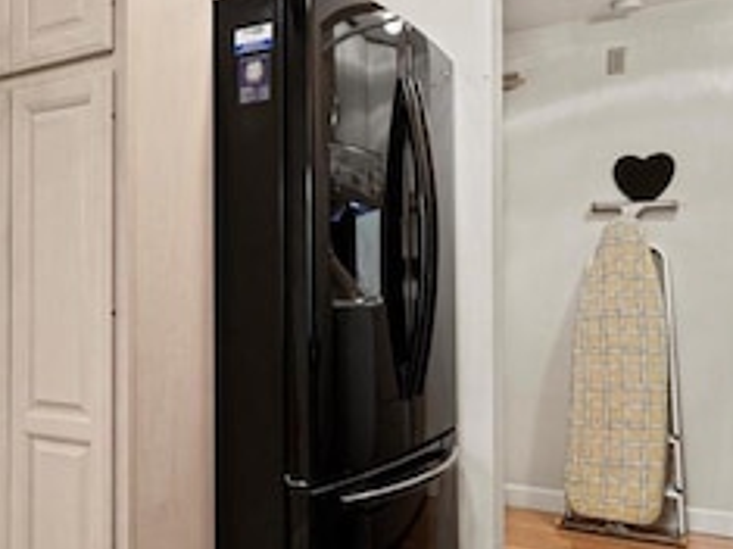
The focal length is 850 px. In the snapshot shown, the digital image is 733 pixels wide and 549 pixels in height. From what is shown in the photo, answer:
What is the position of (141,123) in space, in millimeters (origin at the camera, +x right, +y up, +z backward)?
(-466, 310, -1697)

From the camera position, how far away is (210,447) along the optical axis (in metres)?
1.95

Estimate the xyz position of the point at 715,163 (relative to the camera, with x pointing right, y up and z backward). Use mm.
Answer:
(1564, 515, -4548)

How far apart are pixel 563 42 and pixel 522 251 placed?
1.10 metres

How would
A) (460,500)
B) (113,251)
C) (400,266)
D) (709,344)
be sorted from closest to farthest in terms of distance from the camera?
(113,251)
(400,266)
(460,500)
(709,344)

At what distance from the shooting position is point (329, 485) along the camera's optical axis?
1.92 m

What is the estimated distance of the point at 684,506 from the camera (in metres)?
4.40

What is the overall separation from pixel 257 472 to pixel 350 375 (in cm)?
31

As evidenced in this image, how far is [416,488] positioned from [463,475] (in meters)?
0.57

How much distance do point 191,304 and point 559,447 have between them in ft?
10.8

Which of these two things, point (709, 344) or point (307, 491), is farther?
point (709, 344)

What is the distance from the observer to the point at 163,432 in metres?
1.76

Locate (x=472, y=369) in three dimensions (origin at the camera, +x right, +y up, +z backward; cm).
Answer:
(30, -31, -285)

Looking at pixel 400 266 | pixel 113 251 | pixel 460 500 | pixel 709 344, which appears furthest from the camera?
pixel 709 344

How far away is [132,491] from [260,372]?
413 millimetres

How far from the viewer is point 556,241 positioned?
482 centimetres

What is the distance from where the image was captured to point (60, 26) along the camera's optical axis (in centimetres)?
172

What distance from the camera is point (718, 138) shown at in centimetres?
455

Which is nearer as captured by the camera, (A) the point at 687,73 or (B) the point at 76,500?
(B) the point at 76,500

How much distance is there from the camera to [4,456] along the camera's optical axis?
179 centimetres

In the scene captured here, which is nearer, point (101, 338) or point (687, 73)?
point (101, 338)

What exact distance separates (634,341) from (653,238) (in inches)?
21.7

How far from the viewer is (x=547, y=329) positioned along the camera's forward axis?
191 inches
